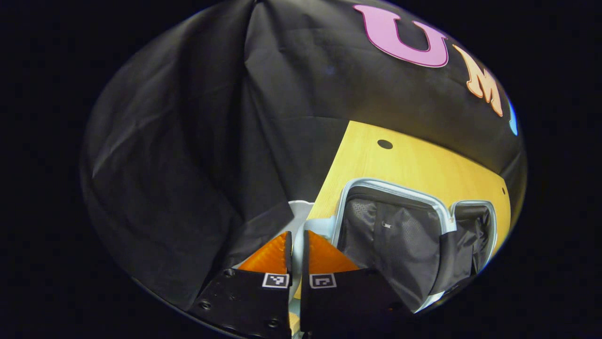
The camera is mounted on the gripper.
Operator: Of the two, the spot at pixel (x=214, y=123) and the spot at pixel (x=423, y=177), which is closest to the camera?
Robot: the spot at pixel (x=423, y=177)
Operator: Is the spot at pixel (x=313, y=137) further back in the scene than the spot at pixel (x=336, y=178)?
Robot: yes
Operator: Need depth of the spot at pixel (x=282, y=144) from the camera.
Robot: ~68.8 centimeters
Operator: What is the distance between the spot at pixel (x=273, y=105) and the spot at pixel (x=336, y=178), measured point to point?
Robot: ~44.0 centimeters
Operator: Find the depth of the spot at pixel (x=273, y=105).
Robot: ~54.1 centimeters
Operator: How long would a straight line from the spot at pixel (x=219, y=196) to the spot at pixel (x=423, y=177) be?
Robot: ~69.1 centimeters
Operator: Please estimate how far the spot at pixel (x=214, y=123) lies from the spot at pixel (x=313, y=137).
Robot: ~40.2 centimeters
